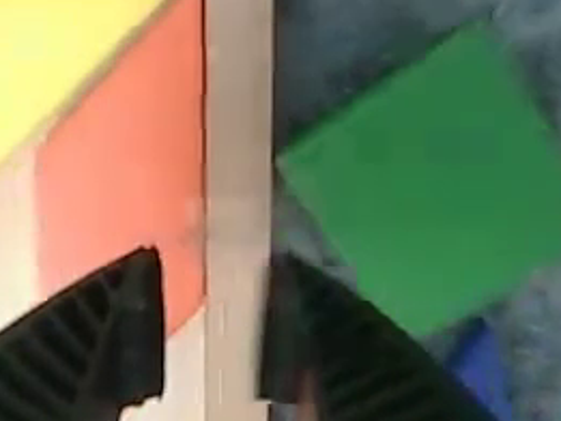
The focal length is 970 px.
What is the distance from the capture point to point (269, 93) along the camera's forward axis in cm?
14.3

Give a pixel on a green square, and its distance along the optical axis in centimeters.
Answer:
(437, 177), 14.5 centimeters

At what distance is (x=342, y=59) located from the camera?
5.82 inches

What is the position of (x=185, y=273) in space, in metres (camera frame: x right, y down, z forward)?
(-0.015, 0.010, 0.151)

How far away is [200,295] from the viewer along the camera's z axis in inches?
6.00

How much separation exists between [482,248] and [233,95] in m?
0.043

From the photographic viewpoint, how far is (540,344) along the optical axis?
16.2 cm

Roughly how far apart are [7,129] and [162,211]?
0.026 meters

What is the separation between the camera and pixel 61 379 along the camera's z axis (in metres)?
0.103

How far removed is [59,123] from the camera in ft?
0.471

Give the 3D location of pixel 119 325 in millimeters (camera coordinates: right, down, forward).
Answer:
(-19, 13, 114)

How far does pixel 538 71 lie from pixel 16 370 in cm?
9.0

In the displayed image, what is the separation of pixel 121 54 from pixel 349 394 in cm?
6.3

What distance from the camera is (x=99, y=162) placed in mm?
146

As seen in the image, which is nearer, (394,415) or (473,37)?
(394,415)

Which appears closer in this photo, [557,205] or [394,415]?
[394,415]

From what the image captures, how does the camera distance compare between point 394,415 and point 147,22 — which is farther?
point 147,22

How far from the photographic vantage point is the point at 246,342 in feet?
0.503
